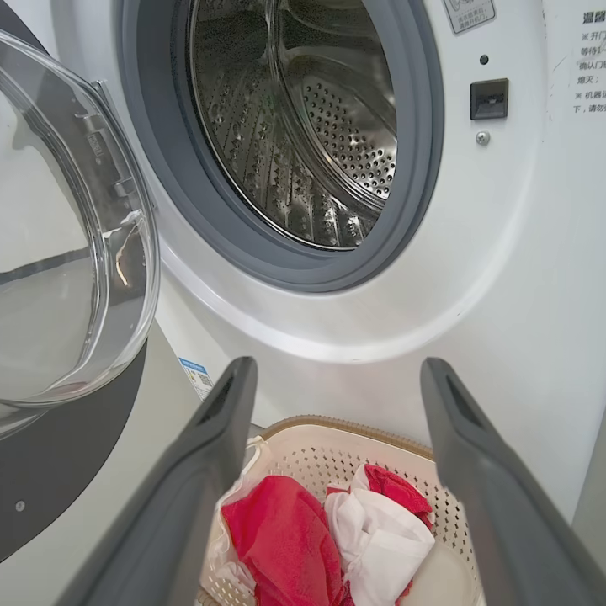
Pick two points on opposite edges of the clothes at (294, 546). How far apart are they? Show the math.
Physical span ≈ 9.4 cm
Edge pixels: (245, 566), (329, 533)
Span in pixels = √((329 - 245)² + (566 - 533)²) = 90 px
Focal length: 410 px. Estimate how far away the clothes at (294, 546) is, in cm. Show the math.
Depth = focal length × physical span / span in pixels = 410 × 9.4 / 90 = 42.8 cm
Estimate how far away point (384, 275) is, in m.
0.396
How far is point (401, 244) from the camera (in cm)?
36.6
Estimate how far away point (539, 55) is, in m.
0.228
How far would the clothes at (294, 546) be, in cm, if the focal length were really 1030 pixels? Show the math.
Depth = focal length × physical span / span in pixels = 1030 × 9.4 / 90 = 107.6 cm
